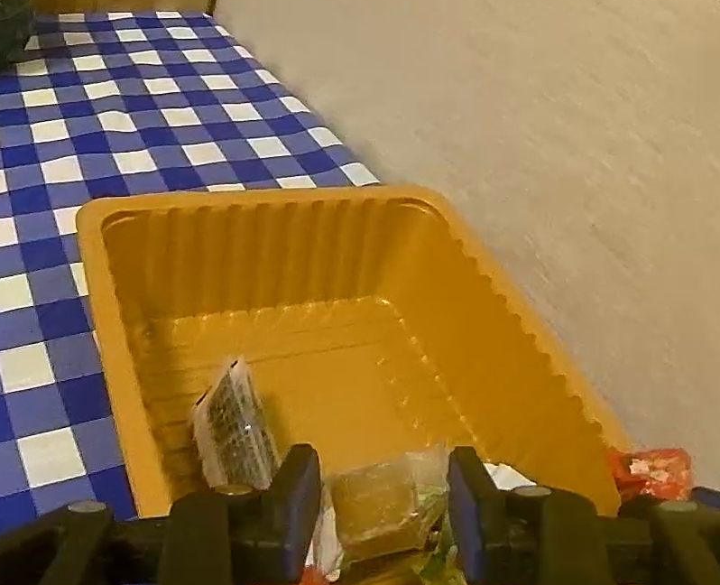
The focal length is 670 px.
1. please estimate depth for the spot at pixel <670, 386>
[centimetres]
35.3 centimetres
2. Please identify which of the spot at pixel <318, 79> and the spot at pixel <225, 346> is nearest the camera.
the spot at pixel <225, 346>
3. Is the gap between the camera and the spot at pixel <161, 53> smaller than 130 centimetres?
yep
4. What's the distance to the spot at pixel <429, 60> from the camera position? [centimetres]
45.7 centimetres
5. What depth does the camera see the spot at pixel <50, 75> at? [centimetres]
51.6 centimetres
